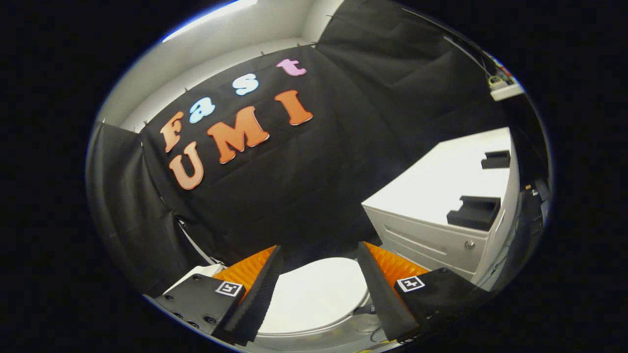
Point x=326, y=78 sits 40.0 in from the camera.
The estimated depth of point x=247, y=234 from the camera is 40.8 in.
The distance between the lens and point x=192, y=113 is 32.8 in.
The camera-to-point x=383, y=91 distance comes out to 34.8 in.
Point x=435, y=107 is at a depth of 26.5 in.
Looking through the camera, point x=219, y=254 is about 42.2 in away.
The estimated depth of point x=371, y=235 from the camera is 47.0 in.
